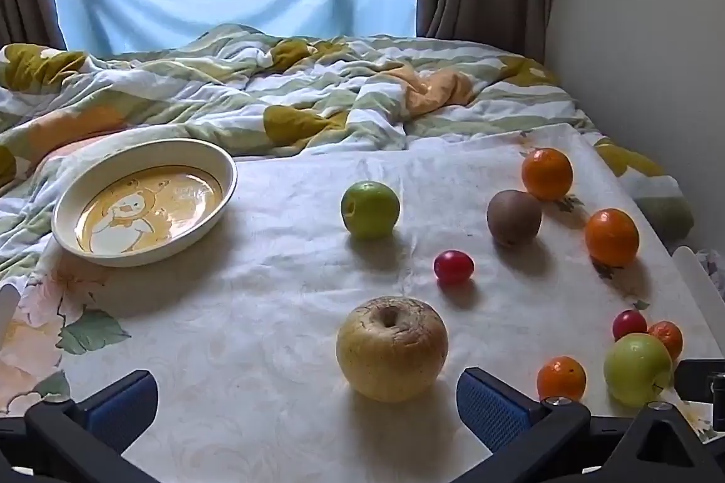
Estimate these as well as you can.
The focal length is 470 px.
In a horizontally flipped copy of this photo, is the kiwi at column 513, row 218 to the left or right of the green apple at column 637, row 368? right
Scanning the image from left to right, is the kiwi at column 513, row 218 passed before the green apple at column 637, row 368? yes
